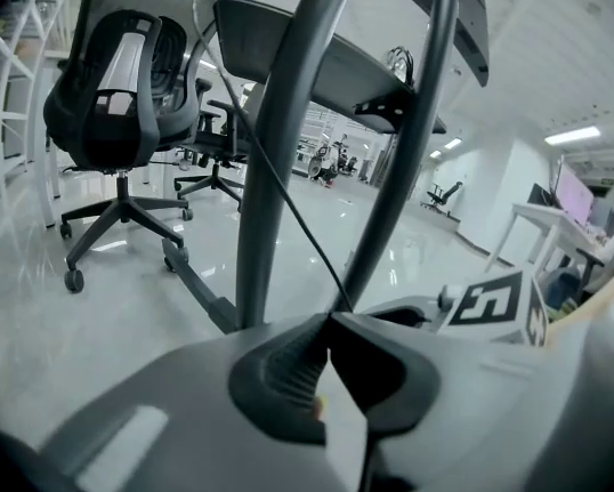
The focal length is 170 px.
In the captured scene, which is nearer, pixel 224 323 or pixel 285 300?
pixel 224 323

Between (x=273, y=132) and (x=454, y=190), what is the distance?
17.882 feet

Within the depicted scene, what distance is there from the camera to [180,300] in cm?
44.9

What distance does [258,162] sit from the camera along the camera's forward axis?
158 millimetres

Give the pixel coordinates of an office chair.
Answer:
(127, 86)

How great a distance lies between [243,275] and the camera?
0.223 metres

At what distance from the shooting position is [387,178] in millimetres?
239

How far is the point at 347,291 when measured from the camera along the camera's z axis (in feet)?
1.085

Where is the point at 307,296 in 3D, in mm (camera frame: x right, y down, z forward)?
(1, 190, 646)

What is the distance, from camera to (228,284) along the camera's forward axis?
57.6cm

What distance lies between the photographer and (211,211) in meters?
1.009

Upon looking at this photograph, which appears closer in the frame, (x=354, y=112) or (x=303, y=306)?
(x=354, y=112)

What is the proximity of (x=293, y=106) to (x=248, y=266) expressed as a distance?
186 mm

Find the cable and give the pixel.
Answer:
(287, 200)

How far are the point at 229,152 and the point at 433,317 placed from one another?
1.120m

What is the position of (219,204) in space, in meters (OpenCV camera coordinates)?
(-0.615, -0.277, 1.132)

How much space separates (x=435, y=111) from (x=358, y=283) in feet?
1.070

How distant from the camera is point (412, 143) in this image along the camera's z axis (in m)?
0.203

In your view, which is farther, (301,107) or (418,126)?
(418,126)
